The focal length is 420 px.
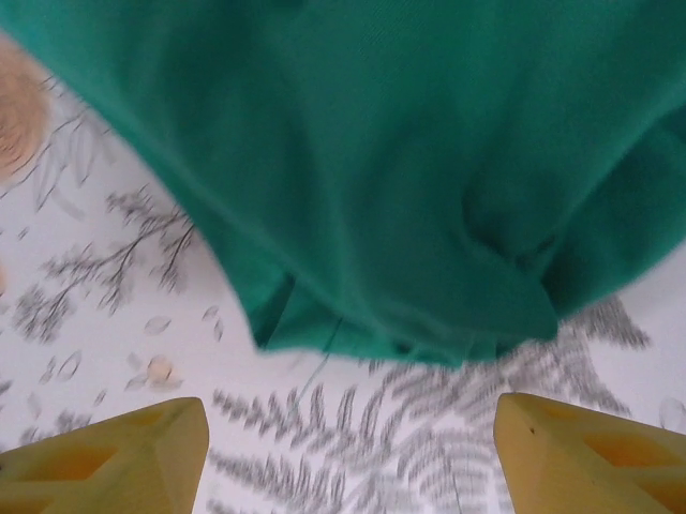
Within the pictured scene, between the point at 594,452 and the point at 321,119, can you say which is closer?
the point at 594,452

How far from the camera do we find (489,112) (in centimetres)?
8.8

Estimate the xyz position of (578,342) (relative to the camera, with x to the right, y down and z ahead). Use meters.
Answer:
(0.060, 0.022, 0.107)

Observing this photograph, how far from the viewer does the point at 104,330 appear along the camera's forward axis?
0.129m

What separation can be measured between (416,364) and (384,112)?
0.067 metres

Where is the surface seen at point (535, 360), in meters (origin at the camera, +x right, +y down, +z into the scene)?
(0.050, 0.027, 0.109)

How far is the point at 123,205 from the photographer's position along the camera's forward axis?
12.2 centimetres

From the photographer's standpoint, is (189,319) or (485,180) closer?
(485,180)

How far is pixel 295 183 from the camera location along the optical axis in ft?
0.296

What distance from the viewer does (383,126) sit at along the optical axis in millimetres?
87

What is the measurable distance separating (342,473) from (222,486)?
3.9 centimetres

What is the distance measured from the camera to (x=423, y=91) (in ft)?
0.286

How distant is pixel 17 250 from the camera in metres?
0.130

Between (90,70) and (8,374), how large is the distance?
0.106m

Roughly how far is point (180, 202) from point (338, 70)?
0.059m

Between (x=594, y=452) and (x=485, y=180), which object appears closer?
(x=594, y=452)

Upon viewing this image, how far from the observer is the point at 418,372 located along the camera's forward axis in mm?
115

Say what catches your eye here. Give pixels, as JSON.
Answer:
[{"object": "teal t-shirt", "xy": [406, 161]}]
